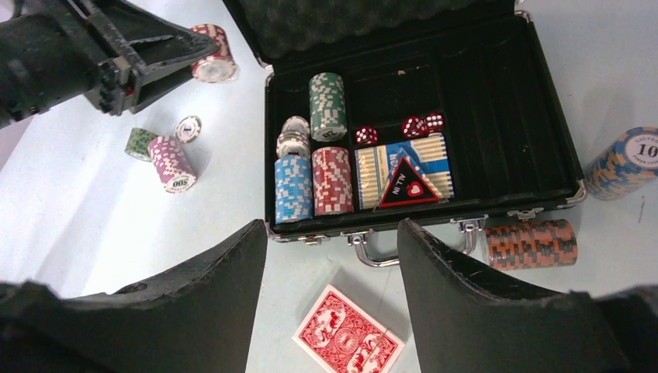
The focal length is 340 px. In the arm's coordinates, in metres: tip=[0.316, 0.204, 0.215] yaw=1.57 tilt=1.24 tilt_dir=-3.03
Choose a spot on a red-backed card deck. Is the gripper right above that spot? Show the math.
Red-backed card deck: pixel (348, 342)
Spot straight below the gripper: (395, 269)
Offset right in the picture ~ -0.045 m
Offset up in the picture ~ -0.066 m
Picture right, in the arm's axes = (cos(yaw), sin(yaw)) = (cos(1.57), sin(1.57)) = (0.001, 1.000)
Picture up, in the arm's axes = (-sin(yaw), cos(yaw)) = (-1.000, 0.001)
Move = offset right * picture right + offset up * picture up = -0.045 * (0.001, 1.000) + (-0.066) * (-1.000, 0.001) = (0.066, -0.045) m
New position = tip + move = (0.316, 0.204) + (0.066, -0.045) = (0.382, 0.159) m
Distance to move = sqrt(0.066**2 + (-0.045)**2) = 0.080 m
Lined up (within 0.02 m)? 0.080 >= 0.02, so no
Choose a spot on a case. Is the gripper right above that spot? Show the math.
Case: pixel (444, 56)
Spot straight below the gripper: (395, 269)
Offset right in the picture ~ 0.072 m
Offset up in the picture ~ 0.226 m
Picture right, in the arm's axes = (cos(yaw), sin(yaw)) = (cos(1.57), sin(1.57)) = (0.001, 1.000)
Picture up, in the arm's axes = (-sin(yaw), cos(yaw)) = (-1.000, 0.001)
Move = offset right * picture right + offset up * picture up = 0.072 * (0.001, 1.000) + 0.226 * (-1.000, 0.001) = (-0.226, 0.072) m
New position = tip + move = (0.316, 0.204) + (-0.226, 0.072) = (0.090, 0.276) m
Distance to move = sqrt((-0.226)**2 + 0.072**2) = 0.237 m
Lined up (within 0.02 m)? 0.237 >= 0.02, so no
